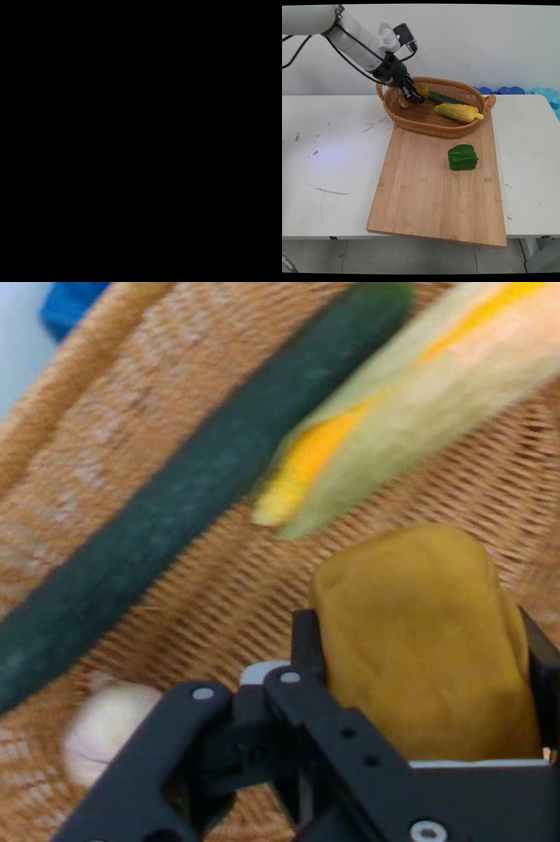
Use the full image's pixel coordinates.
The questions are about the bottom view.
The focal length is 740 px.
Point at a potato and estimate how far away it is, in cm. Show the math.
Pixel: (423, 639)
Opposite edges: (326, 671), (526, 631)
Apparent size = sqrt((526 - 326)^2 + (671 - 631)^2) = 204 px
Physical size: about 4.6 cm
Distance = focal length * physical size / apparent size = 740 * 4.6 / 204 = 16.7 cm
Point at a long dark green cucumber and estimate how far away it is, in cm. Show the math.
Pixel: (141, 551)
Opposite edges: (124, 506), (174, 558)
Apparent size = sqrt((174 - 124)^2 + (558 - 506)^2) = 72 px
Physical size: about 3.1 cm
Distance = focal length * physical size / apparent size = 740 * 3.1 / 72 = 31.9 cm
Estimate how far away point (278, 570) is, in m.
0.356
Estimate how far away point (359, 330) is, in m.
0.345
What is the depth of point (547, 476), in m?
0.349
